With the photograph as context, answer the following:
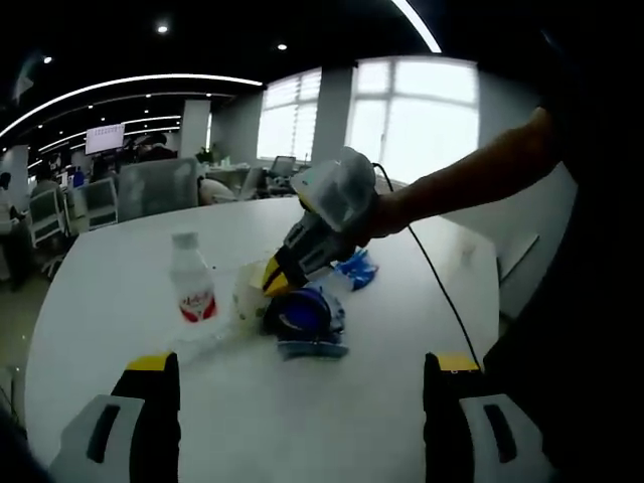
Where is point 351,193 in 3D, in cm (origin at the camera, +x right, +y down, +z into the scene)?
(3.6, -5.9, 19.9)

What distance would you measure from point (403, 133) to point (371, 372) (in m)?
2.748

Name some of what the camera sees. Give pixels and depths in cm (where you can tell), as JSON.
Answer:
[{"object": "crumpled blue-and-white wrapper", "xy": [354, 271], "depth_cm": 50.2}, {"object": "round white worktop", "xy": [122, 292]}]

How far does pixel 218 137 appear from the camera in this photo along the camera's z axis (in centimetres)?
521.5

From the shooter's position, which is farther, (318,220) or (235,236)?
(235,236)

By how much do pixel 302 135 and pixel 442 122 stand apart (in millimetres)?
2400

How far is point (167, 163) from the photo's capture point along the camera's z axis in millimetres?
868

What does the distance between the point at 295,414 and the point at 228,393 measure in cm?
8.9

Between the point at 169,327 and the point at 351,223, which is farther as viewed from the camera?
the point at 169,327

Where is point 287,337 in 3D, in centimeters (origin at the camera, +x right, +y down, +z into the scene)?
(-4.1, 12.6, 30.8)

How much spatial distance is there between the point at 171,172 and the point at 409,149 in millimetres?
2470

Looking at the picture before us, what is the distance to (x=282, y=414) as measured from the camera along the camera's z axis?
0.205 m

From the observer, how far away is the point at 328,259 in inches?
10.14

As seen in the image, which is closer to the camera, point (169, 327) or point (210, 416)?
point (210, 416)

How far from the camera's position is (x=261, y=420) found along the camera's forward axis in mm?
193

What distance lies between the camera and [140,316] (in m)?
0.293

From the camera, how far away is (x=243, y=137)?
4564mm

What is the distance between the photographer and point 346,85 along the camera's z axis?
96.06 inches
